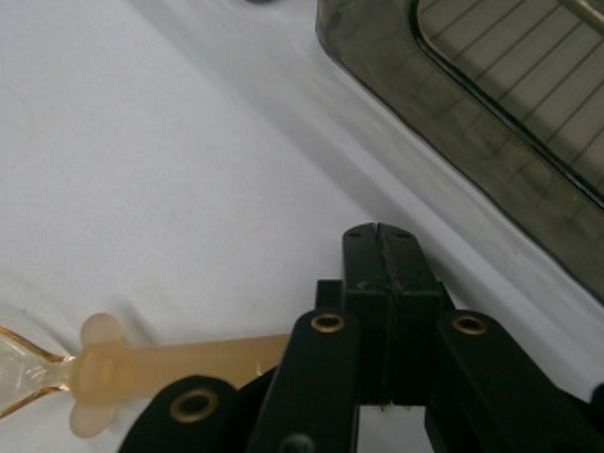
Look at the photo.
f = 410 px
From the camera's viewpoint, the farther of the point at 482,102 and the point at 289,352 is the point at 482,102.
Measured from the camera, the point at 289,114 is 5 inches away.
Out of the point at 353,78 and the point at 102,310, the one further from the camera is the point at 353,78.
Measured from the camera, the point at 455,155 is 5 inches away.
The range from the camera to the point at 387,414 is 4 inches.
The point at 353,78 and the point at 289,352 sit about 4 inches from each other.
